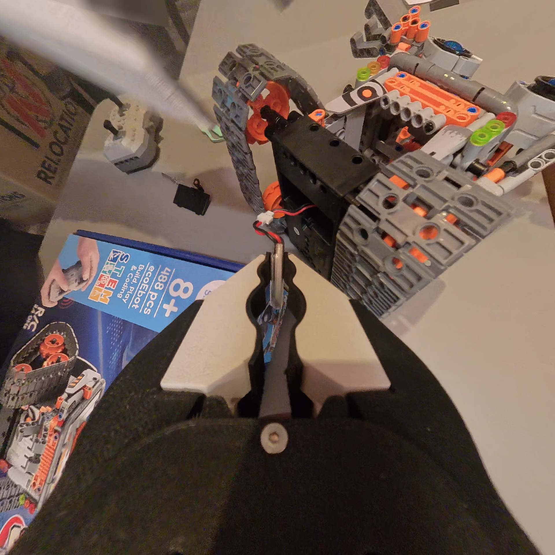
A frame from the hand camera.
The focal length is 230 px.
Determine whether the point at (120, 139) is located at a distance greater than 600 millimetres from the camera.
No.
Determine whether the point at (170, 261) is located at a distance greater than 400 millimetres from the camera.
No.
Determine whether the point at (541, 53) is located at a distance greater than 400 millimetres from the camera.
No.
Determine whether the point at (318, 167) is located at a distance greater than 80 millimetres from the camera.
Yes.
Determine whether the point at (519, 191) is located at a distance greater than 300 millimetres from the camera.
No.
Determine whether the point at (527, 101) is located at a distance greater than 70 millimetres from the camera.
Yes.
